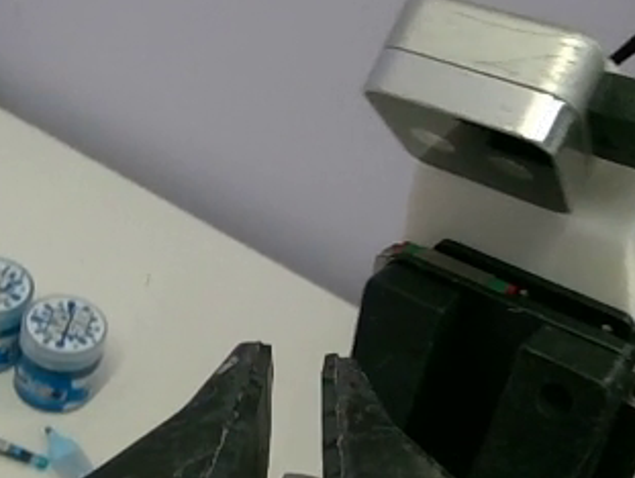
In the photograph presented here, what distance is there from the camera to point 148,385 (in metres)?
0.68

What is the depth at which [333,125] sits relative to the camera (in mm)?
821

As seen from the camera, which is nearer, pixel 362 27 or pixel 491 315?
pixel 491 315

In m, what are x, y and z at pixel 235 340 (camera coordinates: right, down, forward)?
(-0.077, 0.096, 0.760)

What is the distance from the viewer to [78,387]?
61.8 centimetres

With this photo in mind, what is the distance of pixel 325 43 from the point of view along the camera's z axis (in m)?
0.79

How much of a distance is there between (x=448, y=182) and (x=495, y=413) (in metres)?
0.05

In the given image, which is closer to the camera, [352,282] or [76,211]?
[76,211]

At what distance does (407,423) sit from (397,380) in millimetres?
10

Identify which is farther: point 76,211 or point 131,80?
point 131,80

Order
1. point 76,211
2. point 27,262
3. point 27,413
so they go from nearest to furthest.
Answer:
point 27,413, point 27,262, point 76,211

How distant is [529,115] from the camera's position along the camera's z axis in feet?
0.47

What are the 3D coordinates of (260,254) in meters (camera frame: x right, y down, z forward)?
(-0.064, 0.018, 0.912)

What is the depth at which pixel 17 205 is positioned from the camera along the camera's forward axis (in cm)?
80.5

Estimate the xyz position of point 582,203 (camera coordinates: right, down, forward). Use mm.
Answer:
(56, -7, 169)

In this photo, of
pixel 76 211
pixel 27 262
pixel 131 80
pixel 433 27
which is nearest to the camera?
pixel 433 27

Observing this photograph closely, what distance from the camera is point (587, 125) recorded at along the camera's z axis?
14.9 centimetres

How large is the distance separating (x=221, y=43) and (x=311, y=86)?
4.09 inches

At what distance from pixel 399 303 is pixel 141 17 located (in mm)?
742

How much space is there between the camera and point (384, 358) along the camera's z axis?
18.3 centimetres

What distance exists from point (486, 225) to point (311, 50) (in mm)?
636

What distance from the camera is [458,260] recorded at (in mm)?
187

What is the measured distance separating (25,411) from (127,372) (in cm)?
9.4
